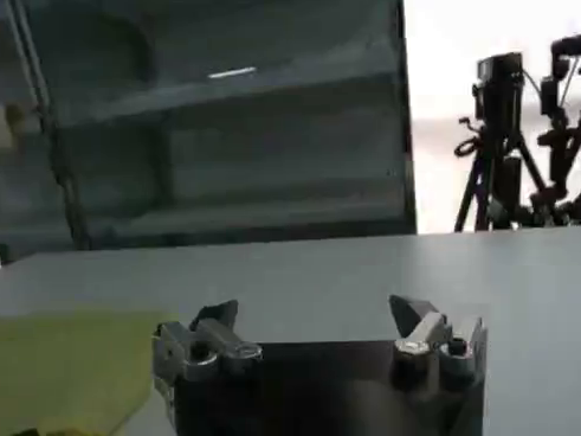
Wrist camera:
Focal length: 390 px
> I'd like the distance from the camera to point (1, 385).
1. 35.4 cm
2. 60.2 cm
1
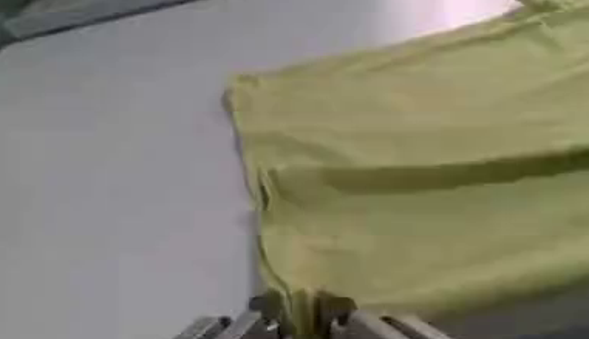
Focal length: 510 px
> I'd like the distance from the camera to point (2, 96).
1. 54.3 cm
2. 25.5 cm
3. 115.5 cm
1
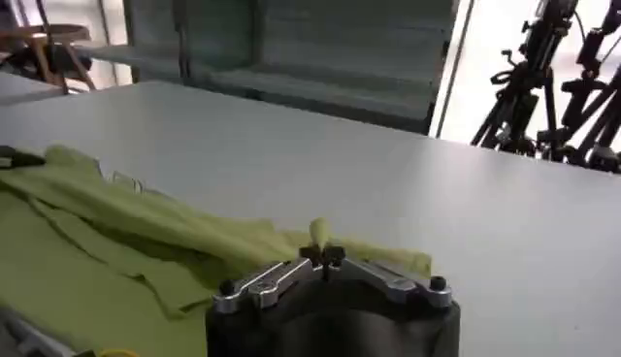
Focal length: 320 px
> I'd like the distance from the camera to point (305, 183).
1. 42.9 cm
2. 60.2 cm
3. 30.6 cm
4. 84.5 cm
1
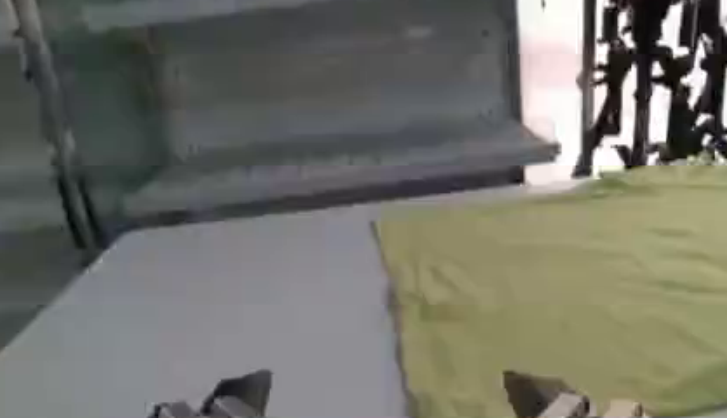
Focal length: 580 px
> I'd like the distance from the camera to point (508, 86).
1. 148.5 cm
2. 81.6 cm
1
